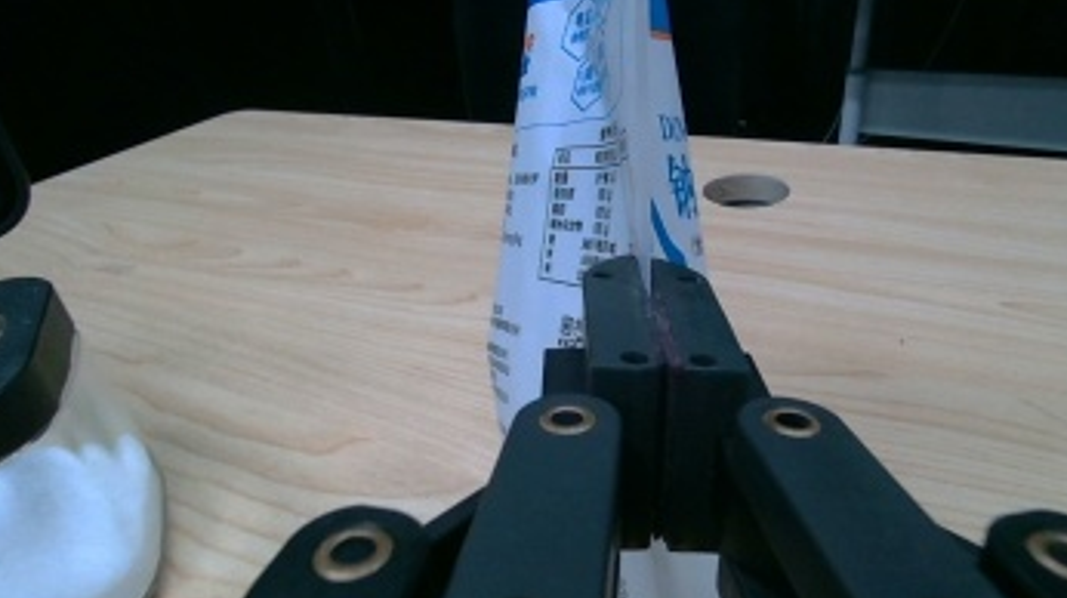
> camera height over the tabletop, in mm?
The camera is 162 mm above the tabletop.
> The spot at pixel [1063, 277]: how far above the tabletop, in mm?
The spot at pixel [1063, 277] is 0 mm above the tabletop.
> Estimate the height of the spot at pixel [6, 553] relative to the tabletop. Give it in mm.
Relative to the tabletop, the height of the spot at pixel [6, 553] is 32 mm.
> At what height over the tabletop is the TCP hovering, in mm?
The tool tip's height over the tabletop is 97 mm.
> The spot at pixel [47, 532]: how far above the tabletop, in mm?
Measured up from the tabletop, the spot at pixel [47, 532] is at 31 mm.
